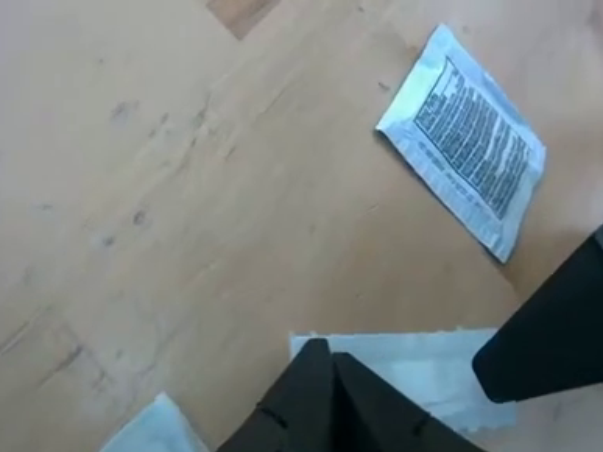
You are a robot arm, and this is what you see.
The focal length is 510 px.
how far r the fingers from the plain white packet at (419, 370)
A rough figure will do. Reply in plain English.
Estimated at 0.03m.

